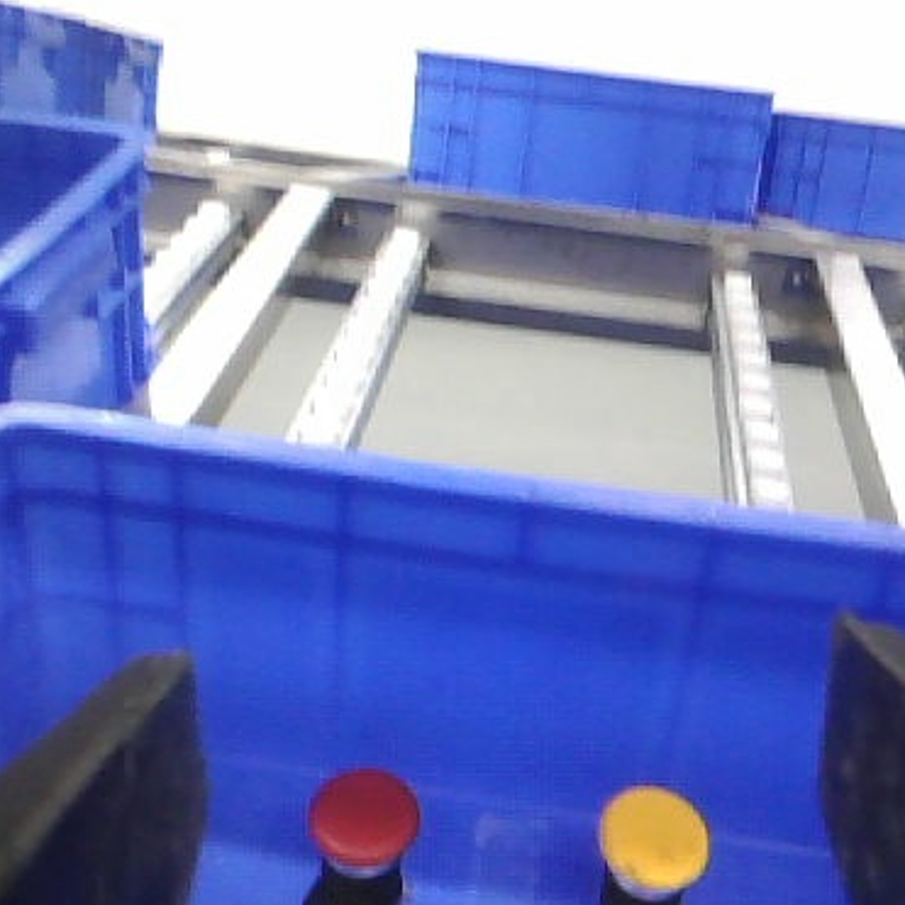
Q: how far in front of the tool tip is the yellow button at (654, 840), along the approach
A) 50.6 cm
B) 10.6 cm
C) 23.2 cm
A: C)
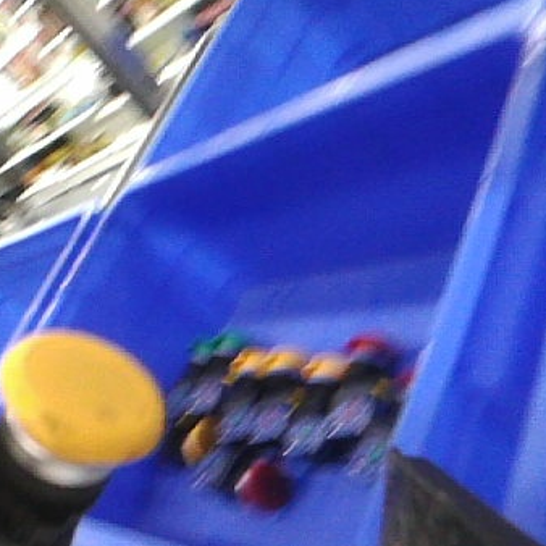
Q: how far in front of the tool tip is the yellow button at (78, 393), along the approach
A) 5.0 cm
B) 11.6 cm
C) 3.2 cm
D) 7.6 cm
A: A)
